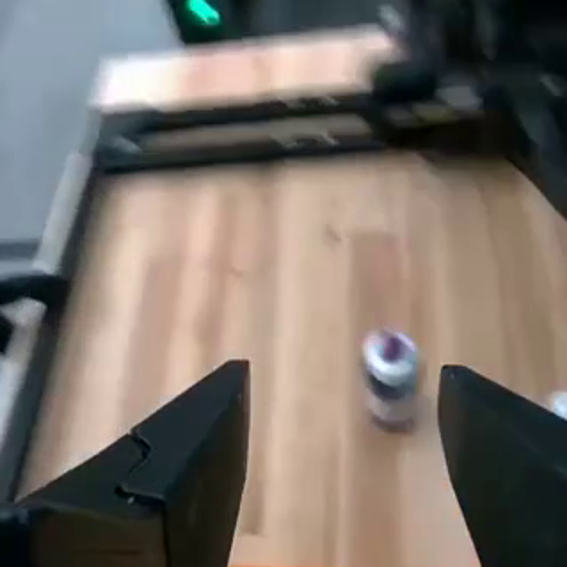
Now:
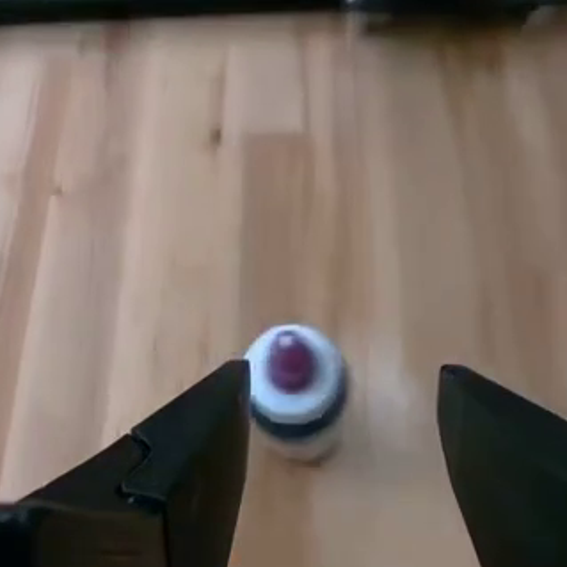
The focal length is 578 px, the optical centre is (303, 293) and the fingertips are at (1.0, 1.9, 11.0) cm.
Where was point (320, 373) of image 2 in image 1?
[406, 356]
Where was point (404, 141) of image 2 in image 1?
[456, 237]
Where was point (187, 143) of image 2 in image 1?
[316, 240]
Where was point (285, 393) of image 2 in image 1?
[388, 366]
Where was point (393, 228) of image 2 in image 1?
[449, 292]
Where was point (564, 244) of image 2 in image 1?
[561, 297]
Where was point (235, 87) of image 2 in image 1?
[346, 205]
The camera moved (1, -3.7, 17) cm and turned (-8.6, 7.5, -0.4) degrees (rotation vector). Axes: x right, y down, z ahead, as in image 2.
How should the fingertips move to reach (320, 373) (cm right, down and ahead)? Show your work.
In image 1: (406, 356)
Lens distortion: small
Without the rotation = (406, 356) rotated by (8.6, -7.5, 0.4) degrees = (329, 269)
Disparity in y = 269 - 373 = -104 px
Pixels from centre = 269 - 293 = -24 px
Depth = (focal length · move down - pixels from centre · move ahead) / disparity = (578 · (-3.7) - (-24) · 17) / (-104) = (-2138.6 - (-408)) / (-104) = -1730.6 / (-104) = 16.6 cm
Right of the camera = (x - centre x) · depth / focal length = (320 - 303) · 16.6 / 578 = 0.5 cm
Down from the camera = (y - centre y) · depth / focal length = (373 - 293) · 16.6 / 578 = 2.3 cm
From the fingertips = (right, down, depth) - fingertips = (0.5, 2.3, 16.6) - (1.0, 1.9, 11.0) = (-0.5, 0.4, 5.6) cm
Would closing now pinch that exact spot? no
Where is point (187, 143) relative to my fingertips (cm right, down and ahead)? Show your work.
In image 1: (316, 240)
Lens distortion: small
Without the rotation = (316, 240) rotated by (8.6, -7.5, 0.4) degrees = (240, 150)
Disparity in x = 240 - 187 = 53 px
Pixels from centre = 240 - 303 = -63 px
Depth = (focal length · move right - pixels from centre · move ahead) / disparity = (578 · 1 - (-63) · 17) / 53 = (578 - (-1071)) / 53 = 1649 / 53 = 31.1 cm
Right of the camera = (x - centre x) · depth / focal length = (187 - 303) · 31.1 / 578 = -6.2 cm
Down from the camera = (y - centre y) · depth / focal length = (143 - 293) · 31.1 / 578 = -8.1 cm
From the fingertips = (right, down, depth) - fingertips = (-6.2, -8.1, 31.1) - (1.0, 1.9, 11.0) = (-7.2, -10.0, 20.1) cm
Would closing now pinch that exact spot? no
